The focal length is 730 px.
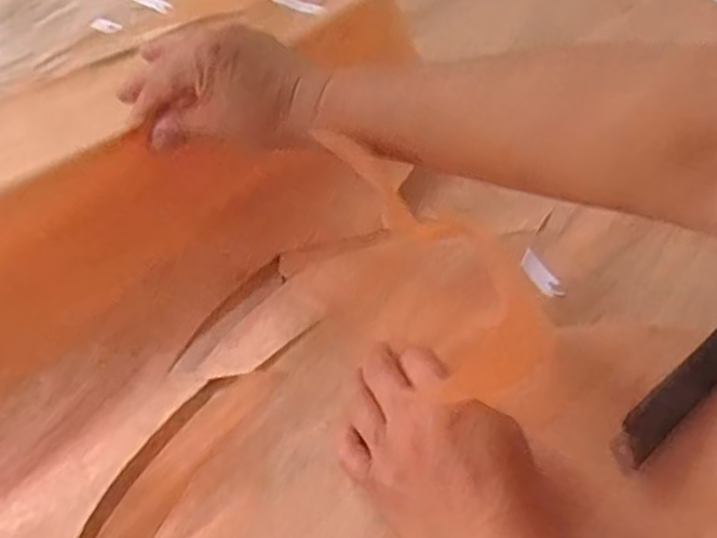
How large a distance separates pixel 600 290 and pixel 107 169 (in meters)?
0.304

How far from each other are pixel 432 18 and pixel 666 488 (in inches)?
17.26

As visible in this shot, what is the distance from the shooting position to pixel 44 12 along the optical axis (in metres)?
0.632

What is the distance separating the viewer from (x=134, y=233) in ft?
1.461

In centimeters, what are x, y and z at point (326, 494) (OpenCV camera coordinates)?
(-1.6, 11.7, 38.2)

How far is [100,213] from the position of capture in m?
0.437

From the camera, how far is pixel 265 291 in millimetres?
463

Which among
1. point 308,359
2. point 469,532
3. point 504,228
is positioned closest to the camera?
point 469,532

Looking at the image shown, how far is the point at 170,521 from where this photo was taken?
1.227ft

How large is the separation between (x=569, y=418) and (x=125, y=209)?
0.932 ft

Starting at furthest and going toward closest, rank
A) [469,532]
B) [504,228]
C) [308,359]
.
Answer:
[504,228]
[308,359]
[469,532]

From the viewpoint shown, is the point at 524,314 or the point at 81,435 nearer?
the point at 81,435

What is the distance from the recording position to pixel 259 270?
46.9cm

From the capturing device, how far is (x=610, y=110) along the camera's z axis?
0.309 metres

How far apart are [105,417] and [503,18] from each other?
46.7 centimetres

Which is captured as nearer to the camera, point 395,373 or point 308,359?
point 395,373

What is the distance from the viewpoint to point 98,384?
422 mm

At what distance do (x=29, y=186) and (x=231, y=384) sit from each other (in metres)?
0.159

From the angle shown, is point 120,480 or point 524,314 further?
point 524,314

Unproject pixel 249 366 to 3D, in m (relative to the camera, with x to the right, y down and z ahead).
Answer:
(-0.062, 0.056, 0.422)

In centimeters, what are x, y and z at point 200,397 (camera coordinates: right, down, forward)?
(-8.8, 7.1, 41.2)

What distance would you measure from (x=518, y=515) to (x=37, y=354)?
0.280 metres

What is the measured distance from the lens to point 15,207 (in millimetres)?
419
